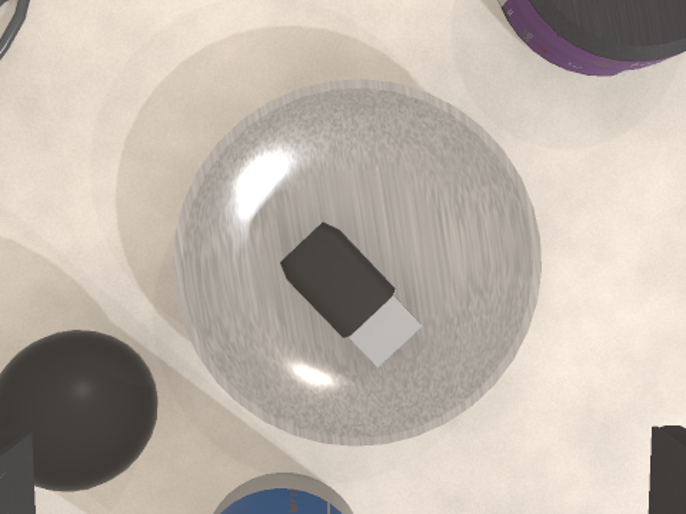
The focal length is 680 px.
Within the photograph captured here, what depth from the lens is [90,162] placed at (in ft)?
0.831

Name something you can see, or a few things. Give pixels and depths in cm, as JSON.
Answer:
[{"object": "ball", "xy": [76, 407], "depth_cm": 20.9}, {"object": "plug", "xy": [349, 293], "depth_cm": 23.8}, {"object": "bowl", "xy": [403, 222], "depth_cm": 25.3}]

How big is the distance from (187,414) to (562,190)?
166 mm

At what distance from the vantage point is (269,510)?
231mm

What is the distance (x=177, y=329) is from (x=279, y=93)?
0.096m

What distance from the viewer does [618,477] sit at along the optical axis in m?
0.267

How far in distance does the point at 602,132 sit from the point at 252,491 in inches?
7.36

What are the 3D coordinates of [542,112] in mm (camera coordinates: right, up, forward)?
(75, 54, 256)

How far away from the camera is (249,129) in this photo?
0.232 metres

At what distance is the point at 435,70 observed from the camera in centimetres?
25.3

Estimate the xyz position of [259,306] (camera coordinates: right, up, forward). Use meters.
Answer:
(-0.031, -0.018, 0.253)

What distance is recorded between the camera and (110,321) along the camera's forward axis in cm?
25.8

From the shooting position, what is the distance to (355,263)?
9.36 inches

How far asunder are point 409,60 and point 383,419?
0.132 m

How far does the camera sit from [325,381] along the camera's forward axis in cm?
25.3
